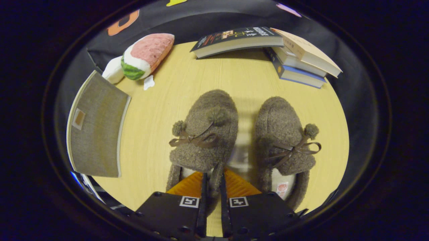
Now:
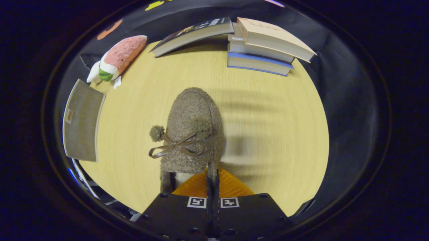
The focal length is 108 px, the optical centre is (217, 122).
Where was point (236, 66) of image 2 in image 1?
[286, 78]
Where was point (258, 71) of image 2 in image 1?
[301, 84]
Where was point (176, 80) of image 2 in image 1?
[237, 86]
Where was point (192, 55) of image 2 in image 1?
[241, 61]
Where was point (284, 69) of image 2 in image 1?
[319, 83]
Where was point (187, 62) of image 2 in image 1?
[239, 68]
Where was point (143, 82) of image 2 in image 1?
[191, 84]
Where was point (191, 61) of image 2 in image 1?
[244, 68]
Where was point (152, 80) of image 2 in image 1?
[204, 82]
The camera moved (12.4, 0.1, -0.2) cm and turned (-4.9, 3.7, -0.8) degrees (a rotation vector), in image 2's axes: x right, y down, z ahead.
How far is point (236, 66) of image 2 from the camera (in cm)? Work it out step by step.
Same point in image 1: (286, 78)
Lens distortion: too large to triangulate
Depth ~ 21.3 cm
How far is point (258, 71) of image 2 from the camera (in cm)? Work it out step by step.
Same point in image 1: (301, 84)
Lens distortion: too large to triangulate
Depth ~ 21.5 cm
